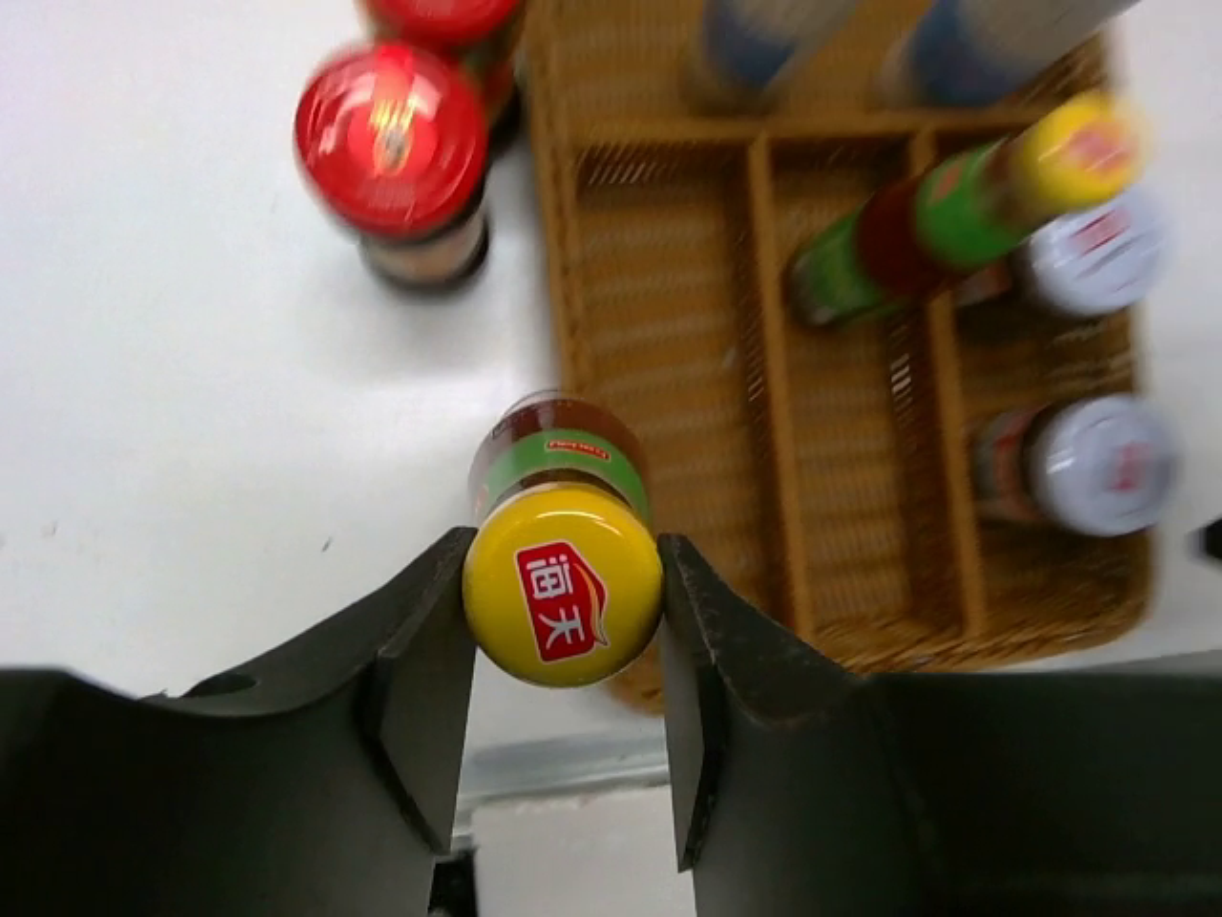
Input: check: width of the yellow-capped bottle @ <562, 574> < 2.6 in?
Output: yes
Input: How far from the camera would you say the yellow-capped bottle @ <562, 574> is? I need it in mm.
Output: Roughly 121 mm.
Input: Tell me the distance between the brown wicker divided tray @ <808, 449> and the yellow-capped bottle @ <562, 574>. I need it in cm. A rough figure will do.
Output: That's roughly 32 cm.
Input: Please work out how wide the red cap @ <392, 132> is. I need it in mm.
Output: roughly 65 mm
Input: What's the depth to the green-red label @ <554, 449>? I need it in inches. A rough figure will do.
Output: Its depth is about 6 in.
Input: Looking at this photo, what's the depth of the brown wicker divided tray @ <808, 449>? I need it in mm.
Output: It's roughly 415 mm from the lens.
